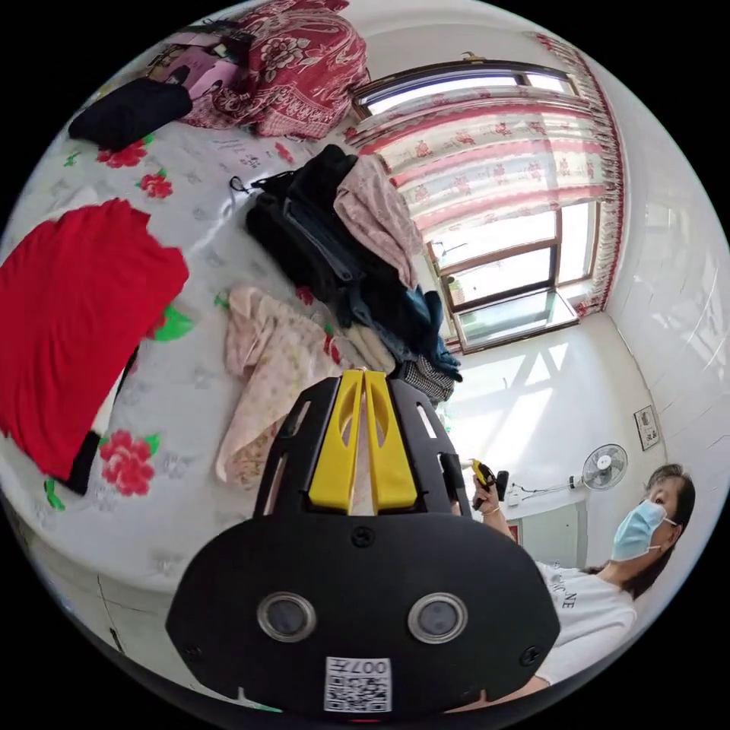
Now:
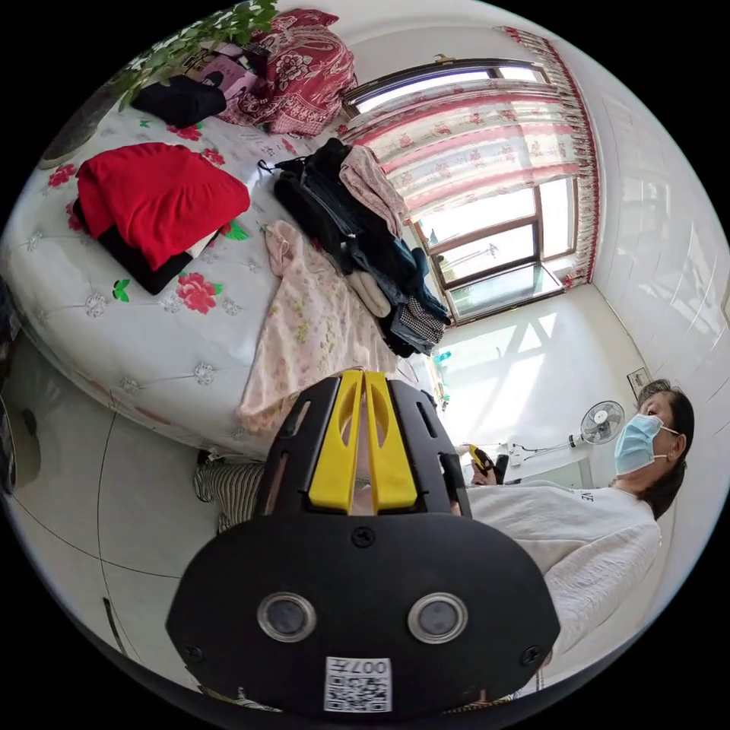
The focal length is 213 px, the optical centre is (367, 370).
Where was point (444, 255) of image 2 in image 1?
[455, 276]
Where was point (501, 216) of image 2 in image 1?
[519, 238]
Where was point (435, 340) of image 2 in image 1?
[443, 397]
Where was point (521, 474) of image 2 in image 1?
[518, 514]
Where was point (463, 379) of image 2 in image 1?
[466, 411]
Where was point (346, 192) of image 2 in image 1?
[344, 229]
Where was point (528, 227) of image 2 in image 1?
[546, 251]
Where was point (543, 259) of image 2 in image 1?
[557, 284]
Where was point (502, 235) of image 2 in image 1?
[518, 257]
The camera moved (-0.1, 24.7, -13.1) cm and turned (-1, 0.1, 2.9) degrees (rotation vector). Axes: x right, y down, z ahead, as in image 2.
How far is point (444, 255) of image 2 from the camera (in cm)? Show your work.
In image 1: (455, 276)
Lens distortion: too large to triangulate
Estimated depth: about 225.7 cm
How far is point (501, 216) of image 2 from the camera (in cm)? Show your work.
In image 1: (519, 238)
Lens distortion: too large to triangulate
Estimated depth: about 168.8 cm
